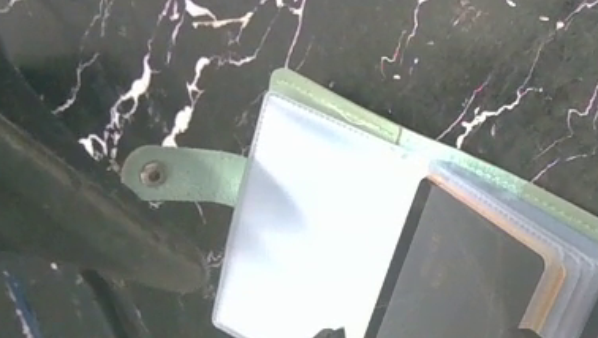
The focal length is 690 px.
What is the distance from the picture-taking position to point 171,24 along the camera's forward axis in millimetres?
319

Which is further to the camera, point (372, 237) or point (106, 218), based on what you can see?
point (372, 237)

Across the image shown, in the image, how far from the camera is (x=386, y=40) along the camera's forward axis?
0.774ft

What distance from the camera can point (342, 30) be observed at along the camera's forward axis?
0.25 m

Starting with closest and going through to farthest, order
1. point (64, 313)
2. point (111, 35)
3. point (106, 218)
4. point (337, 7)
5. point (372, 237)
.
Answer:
point (106, 218) < point (372, 237) < point (337, 7) < point (111, 35) < point (64, 313)

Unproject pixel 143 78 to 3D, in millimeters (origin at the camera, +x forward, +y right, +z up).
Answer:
(336, -68, 40)

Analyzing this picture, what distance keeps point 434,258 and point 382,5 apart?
0.295ft

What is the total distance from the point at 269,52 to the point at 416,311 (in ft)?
0.40

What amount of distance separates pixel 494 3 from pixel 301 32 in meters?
0.08

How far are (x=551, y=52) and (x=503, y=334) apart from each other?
0.08 meters

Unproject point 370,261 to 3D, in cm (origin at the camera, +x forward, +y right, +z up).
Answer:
(22.3, 2.4, -3.0)

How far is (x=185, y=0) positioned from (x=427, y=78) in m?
0.13

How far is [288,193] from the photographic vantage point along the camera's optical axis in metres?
0.23

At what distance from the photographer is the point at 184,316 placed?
1.052ft

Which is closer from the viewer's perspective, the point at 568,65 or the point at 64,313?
the point at 568,65

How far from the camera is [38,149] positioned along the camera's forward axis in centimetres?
18.3

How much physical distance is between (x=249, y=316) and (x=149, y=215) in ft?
0.25

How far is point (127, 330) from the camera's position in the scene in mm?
357

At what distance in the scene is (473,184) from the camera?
0.643 ft

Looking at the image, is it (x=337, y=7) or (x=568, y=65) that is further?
(x=337, y=7)

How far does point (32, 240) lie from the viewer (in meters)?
0.20

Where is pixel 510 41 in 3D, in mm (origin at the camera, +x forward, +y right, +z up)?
(203, 63, 38)

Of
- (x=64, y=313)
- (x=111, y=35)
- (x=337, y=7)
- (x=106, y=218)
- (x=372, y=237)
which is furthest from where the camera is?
(x=64, y=313)
